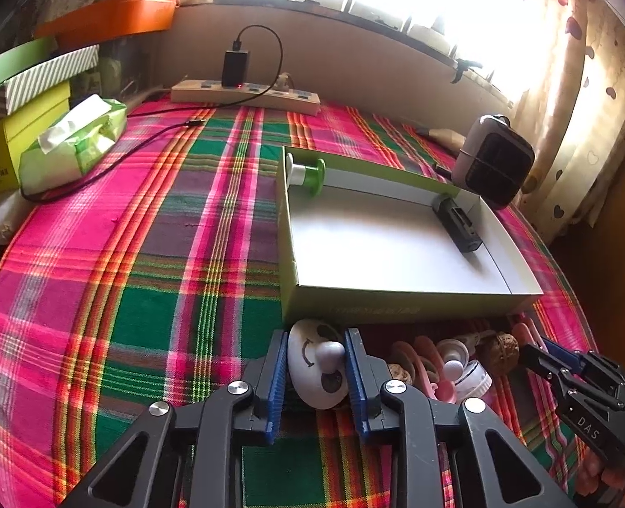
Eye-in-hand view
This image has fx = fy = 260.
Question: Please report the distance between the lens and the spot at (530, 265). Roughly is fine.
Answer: 0.28 meters

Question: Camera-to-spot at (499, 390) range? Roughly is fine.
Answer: 0.14 meters

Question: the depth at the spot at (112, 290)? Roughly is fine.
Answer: 0.12 meters

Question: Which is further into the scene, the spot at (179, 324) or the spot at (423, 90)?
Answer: The spot at (423, 90)

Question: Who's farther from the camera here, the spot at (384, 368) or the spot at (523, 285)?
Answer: The spot at (523, 285)

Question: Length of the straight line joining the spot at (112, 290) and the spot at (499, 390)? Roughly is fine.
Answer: 0.27 meters

